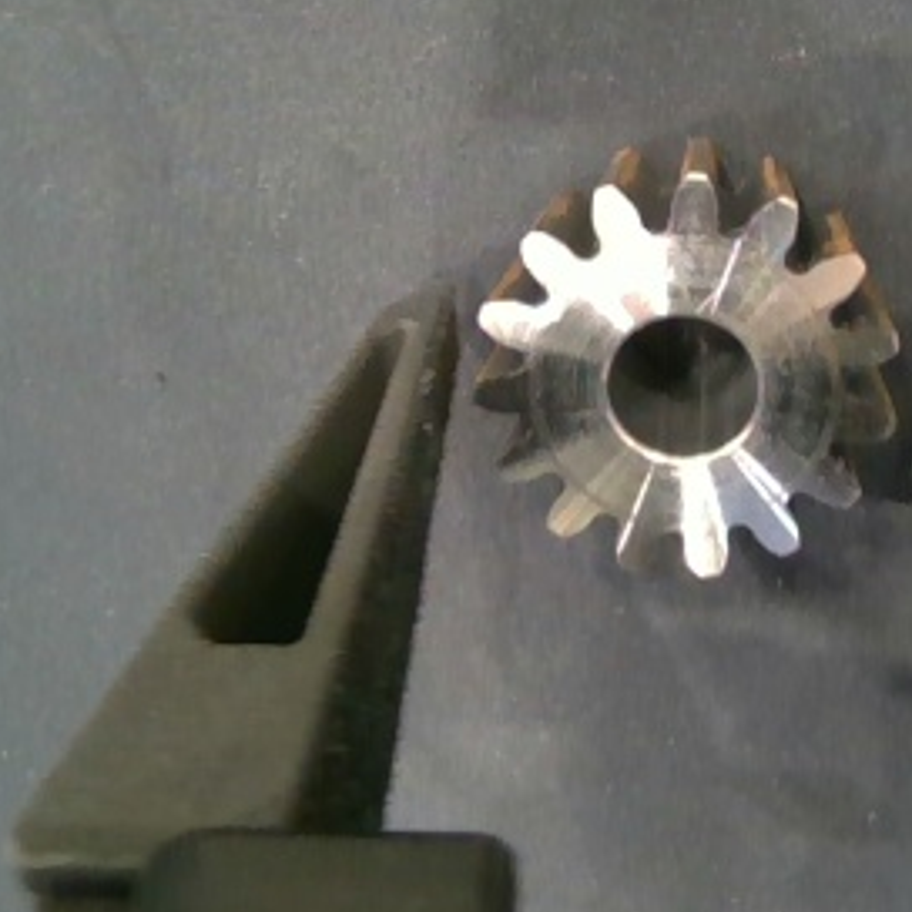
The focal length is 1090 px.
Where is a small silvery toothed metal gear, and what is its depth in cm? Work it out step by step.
Position in the image: (709, 430)
Opposite edges: (551, 476), (848, 235)
Size in the image = √((848 − 551)² + (476 − 235)²) = 382 px
Real size ≈ 4.0 cm
Distance = focal length × real size ÷ size in the image = 1090 × 4.0 ÷ 382 = 11.4 cm
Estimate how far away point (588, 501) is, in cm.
11.8
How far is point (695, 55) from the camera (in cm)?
12.0
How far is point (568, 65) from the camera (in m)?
0.121
